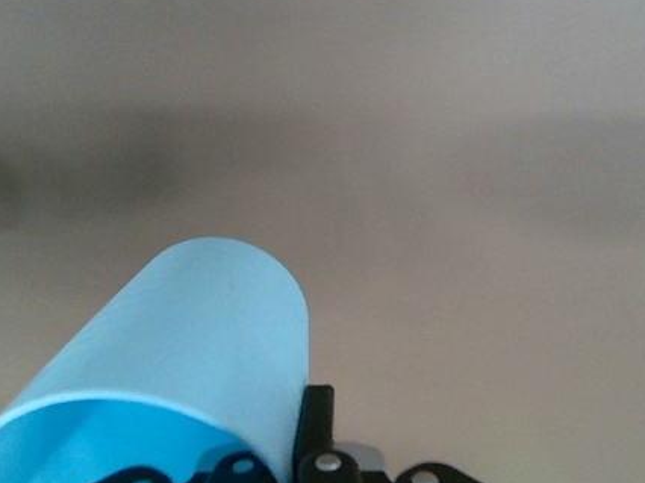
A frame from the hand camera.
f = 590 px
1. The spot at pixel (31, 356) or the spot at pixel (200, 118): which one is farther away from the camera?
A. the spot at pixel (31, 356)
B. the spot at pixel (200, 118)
A.
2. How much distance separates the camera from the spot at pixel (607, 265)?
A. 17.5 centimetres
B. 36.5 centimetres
B.
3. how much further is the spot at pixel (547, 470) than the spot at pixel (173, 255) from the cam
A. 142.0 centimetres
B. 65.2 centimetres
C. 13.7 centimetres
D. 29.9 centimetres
D.
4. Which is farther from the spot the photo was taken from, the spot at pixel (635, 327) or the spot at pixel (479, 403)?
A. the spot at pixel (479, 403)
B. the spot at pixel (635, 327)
A.
